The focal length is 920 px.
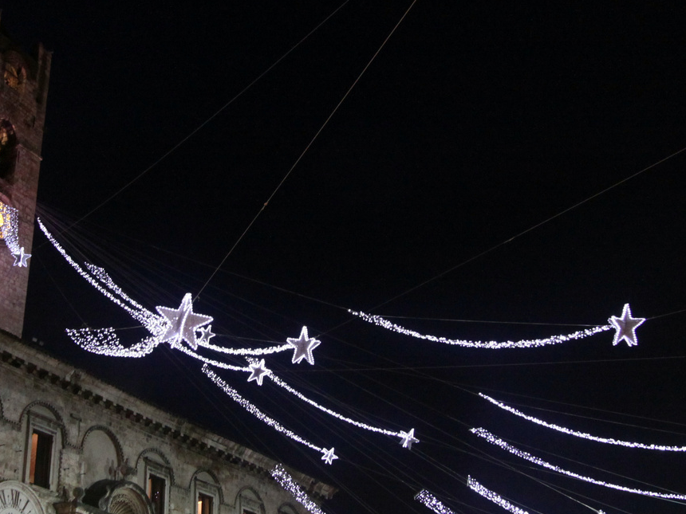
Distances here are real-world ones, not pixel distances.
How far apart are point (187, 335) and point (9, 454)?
29.0 ft

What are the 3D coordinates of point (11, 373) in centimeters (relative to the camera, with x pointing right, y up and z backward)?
(-866, -306, -2419)

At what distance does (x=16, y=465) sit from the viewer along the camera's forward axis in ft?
76.9

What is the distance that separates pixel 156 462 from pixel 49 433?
4574 millimetres

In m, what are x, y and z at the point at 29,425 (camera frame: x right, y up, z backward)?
(-8.23, -4.45, -24.20)

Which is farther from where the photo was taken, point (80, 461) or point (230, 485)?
point (230, 485)

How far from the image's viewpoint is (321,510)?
36096mm

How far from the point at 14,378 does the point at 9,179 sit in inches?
388

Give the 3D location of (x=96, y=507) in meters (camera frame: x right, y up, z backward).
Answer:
(-6.73, -6.85, -25.08)

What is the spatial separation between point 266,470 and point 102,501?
9.11 metres

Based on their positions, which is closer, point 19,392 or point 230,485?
point 19,392

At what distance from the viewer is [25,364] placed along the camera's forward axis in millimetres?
24462

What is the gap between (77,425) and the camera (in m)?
26.0

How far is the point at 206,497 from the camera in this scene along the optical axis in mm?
30487

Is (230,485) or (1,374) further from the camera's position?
(230,485)

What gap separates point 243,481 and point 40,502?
31.8ft

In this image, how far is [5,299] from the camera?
2946 centimetres

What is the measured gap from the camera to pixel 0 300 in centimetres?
2926

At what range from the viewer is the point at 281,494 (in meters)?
34.3

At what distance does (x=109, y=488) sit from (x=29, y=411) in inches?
128

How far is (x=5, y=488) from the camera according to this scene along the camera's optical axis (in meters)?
22.7
